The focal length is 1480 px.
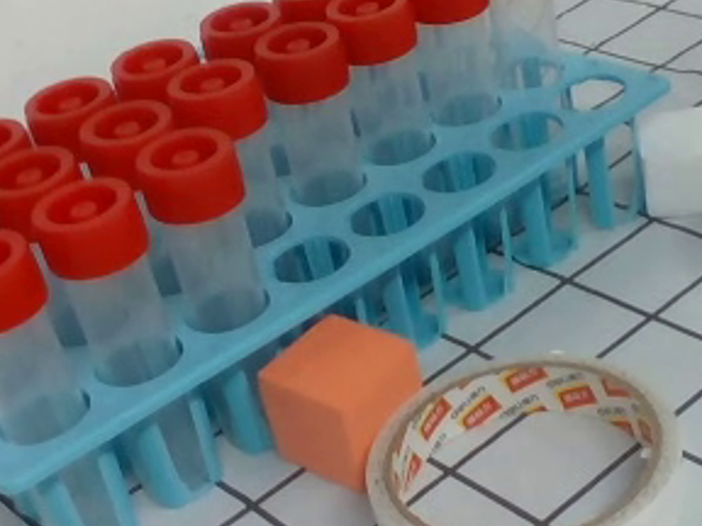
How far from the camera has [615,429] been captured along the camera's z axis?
453 millimetres

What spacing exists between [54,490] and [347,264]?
0.11m

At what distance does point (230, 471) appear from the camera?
1.560 feet

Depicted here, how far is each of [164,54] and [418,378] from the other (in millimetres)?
135

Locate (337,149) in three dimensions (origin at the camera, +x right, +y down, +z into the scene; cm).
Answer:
(-0.4, -3.8, 49.7)

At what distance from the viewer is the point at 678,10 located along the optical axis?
69.8cm

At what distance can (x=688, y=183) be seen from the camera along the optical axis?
21.24 inches

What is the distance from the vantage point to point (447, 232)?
480 millimetres

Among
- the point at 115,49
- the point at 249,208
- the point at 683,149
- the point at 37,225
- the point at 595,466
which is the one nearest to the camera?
the point at 37,225

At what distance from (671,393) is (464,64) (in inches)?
5.48

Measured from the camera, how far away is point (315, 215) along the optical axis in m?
0.50

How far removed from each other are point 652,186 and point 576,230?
0.106ft

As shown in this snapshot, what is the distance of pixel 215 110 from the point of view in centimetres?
45.5

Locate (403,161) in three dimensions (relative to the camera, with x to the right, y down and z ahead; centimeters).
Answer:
(1.8, -3.5, 51.8)

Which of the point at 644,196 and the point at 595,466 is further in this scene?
the point at 644,196

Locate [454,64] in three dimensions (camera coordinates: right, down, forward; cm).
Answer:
(3.6, -6.9, 51.8)

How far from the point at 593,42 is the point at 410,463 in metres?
0.30

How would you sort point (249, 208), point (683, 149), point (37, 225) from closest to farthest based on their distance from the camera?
1. point (37, 225)
2. point (249, 208)
3. point (683, 149)

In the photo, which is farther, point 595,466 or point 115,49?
point 115,49

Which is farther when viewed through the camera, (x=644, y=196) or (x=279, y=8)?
(x=644, y=196)

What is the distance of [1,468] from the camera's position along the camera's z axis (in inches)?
16.48

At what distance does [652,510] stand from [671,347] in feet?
0.31

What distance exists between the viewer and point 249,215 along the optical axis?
0.48 m
